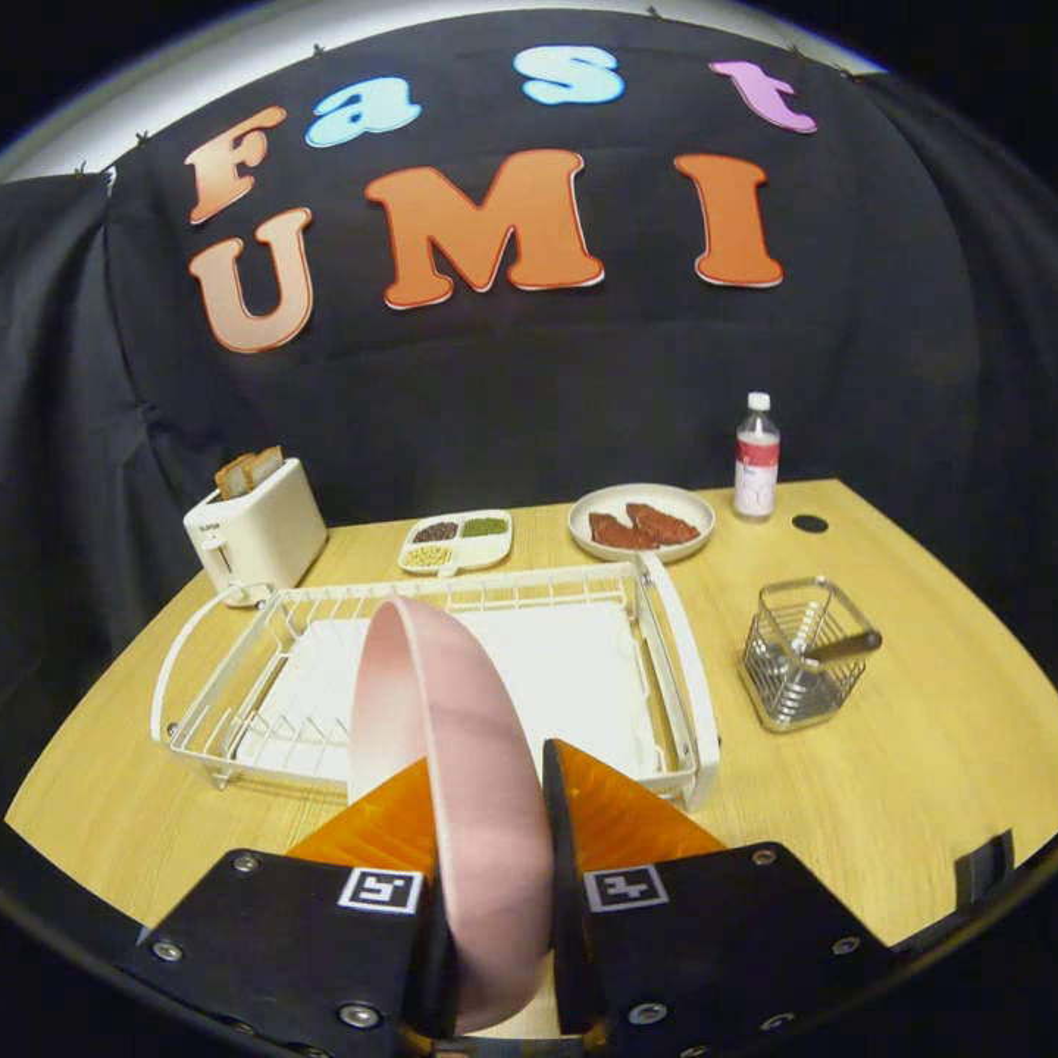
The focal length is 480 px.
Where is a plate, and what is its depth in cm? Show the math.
Pixel: (667, 497)
Endpoints: (567, 520), (713, 524)
Size in the image = sqrt((713 - 567)^2 + (524 - 520)^2) = 146 px
Actual size: about 20.4 cm
Depth = focal length * actual size / size in the image = 480 * 20.4 / 146 = 67.1 cm
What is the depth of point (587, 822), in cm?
9.2
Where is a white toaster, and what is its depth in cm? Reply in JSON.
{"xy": [256, 534], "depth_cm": 54.9}
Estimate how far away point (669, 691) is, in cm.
31.7
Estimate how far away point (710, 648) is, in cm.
40.6
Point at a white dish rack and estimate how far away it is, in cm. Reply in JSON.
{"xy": [582, 644], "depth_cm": 43.9}
